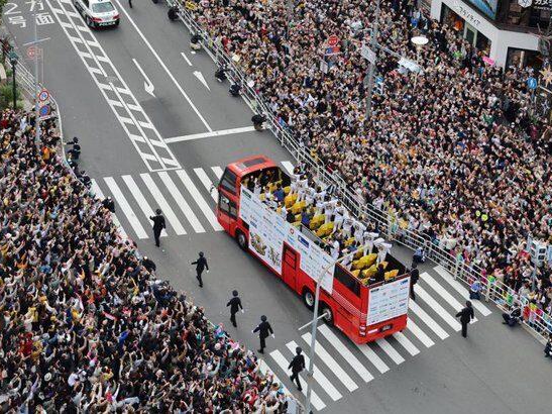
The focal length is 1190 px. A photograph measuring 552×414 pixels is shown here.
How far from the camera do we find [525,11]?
218ft

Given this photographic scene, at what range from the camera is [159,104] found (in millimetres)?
65082

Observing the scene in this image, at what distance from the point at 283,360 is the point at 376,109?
19602 mm

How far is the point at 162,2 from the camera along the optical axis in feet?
244

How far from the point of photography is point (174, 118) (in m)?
64.1

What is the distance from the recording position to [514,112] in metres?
62.8

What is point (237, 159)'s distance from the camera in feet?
200

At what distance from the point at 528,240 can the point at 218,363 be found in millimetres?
15799

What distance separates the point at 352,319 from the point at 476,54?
25642 millimetres

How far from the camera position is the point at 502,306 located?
51627 millimetres

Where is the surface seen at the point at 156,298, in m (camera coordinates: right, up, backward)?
(-4.72, -3.62, -47.26)

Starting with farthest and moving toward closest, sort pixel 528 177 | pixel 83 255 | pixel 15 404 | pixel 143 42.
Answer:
pixel 143 42 → pixel 528 177 → pixel 83 255 → pixel 15 404

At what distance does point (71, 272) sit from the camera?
45961mm

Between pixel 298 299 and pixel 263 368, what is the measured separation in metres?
4.77

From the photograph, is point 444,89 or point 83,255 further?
point 444,89

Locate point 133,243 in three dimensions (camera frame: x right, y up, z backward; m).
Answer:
(-6.17, -1.60, -51.77)

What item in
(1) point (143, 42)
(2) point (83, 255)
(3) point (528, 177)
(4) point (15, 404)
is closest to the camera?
(4) point (15, 404)

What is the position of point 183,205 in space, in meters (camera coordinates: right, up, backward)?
(-4.46, 0.07, -57.33)

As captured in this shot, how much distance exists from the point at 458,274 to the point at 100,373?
1895 centimetres

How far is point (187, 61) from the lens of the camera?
69016 mm

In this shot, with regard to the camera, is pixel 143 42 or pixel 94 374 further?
pixel 143 42

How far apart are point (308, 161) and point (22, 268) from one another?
63.8ft

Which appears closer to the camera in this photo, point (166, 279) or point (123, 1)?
point (166, 279)
